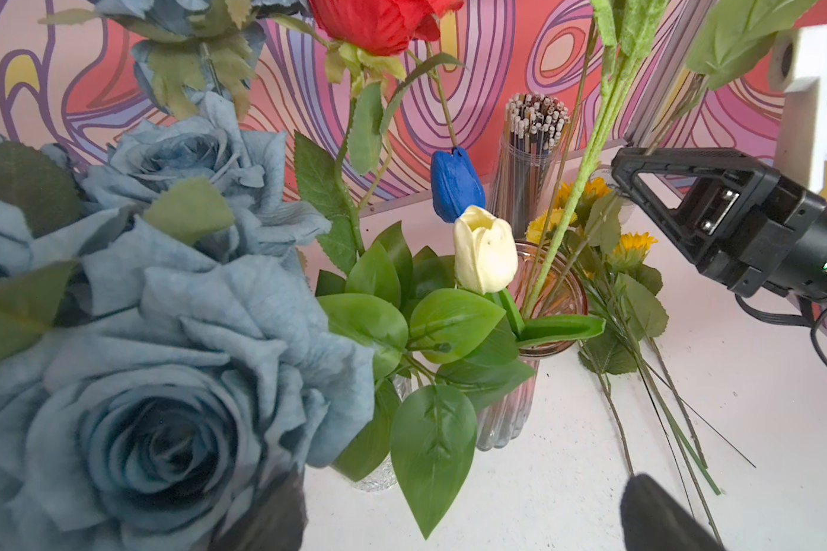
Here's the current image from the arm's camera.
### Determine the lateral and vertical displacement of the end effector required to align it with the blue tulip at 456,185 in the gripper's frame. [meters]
left: 0.003 / up: 0.023

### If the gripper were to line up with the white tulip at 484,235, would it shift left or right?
right

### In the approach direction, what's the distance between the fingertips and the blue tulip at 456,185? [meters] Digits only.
0.169

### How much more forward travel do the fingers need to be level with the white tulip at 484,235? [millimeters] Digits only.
114

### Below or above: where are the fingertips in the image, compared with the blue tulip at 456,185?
below

